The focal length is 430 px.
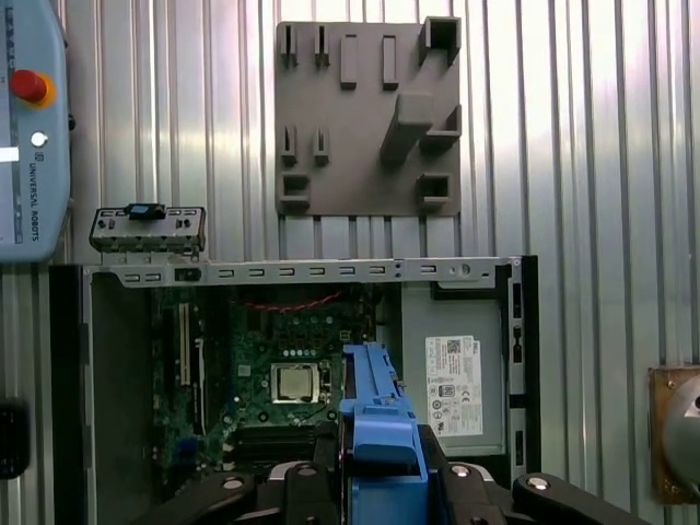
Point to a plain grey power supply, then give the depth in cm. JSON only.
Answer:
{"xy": [455, 317], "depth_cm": 33.4}

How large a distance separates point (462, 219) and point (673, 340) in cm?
28.9

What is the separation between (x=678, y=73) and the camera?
1.657 ft

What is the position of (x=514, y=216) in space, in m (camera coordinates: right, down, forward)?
(0.189, -0.060, 0.496)

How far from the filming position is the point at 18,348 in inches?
18.78

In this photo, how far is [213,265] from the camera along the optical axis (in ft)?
1.031

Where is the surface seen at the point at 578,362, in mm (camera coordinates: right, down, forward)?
(265, 110, 499)

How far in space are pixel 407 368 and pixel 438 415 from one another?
4.3 centimetres

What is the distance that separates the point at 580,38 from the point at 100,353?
0.596 m

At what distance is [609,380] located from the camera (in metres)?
0.500

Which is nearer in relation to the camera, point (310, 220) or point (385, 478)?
point (385, 478)

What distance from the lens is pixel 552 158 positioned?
0.499 meters

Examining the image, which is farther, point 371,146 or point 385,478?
point 371,146

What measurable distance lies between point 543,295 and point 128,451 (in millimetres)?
461

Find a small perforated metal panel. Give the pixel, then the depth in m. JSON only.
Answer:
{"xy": [148, 228], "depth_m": 0.350}

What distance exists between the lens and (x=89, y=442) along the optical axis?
1.031 feet

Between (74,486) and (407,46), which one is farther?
(407,46)

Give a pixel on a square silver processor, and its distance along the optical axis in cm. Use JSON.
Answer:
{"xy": [295, 383], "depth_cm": 46.3}

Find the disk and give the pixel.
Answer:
[377, 404]

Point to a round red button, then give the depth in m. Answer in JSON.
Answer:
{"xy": [26, 85], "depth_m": 0.420}

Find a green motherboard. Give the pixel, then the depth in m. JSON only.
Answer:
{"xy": [263, 350], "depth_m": 0.466}

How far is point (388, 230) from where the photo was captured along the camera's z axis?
494mm

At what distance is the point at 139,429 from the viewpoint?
1.416 ft
